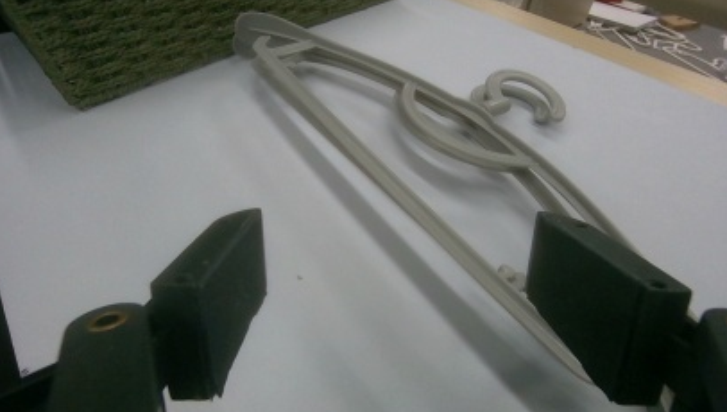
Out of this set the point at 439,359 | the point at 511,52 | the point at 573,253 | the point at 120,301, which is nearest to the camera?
the point at 573,253

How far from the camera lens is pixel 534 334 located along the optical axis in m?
0.180

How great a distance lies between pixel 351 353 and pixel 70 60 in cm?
30.1

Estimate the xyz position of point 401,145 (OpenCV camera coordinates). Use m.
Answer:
(0.029, -0.044, 0.290)

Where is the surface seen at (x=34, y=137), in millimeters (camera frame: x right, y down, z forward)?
(-249, -52, 291)

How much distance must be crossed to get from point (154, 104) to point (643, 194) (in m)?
0.374

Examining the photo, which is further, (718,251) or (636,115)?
(636,115)

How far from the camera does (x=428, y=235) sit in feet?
0.767

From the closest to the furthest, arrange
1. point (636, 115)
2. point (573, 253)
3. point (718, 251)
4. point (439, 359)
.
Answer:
point (573, 253)
point (439, 359)
point (718, 251)
point (636, 115)

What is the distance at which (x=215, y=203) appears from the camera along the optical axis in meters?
0.249

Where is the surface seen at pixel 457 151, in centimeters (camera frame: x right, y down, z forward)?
(6.1, -3.5, 25.1)

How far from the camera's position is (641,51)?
5.937ft

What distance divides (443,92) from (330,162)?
0.325ft

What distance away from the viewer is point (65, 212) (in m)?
0.243

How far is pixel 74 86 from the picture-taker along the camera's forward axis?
30.1 centimetres

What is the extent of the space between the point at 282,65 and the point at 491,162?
0.586ft

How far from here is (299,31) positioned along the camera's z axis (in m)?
0.341

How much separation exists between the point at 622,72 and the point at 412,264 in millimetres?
305

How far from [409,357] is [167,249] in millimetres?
149

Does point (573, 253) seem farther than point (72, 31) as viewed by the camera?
No

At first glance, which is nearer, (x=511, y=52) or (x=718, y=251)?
(x=718, y=251)

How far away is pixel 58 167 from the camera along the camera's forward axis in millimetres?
270

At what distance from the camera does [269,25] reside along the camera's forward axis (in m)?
0.347
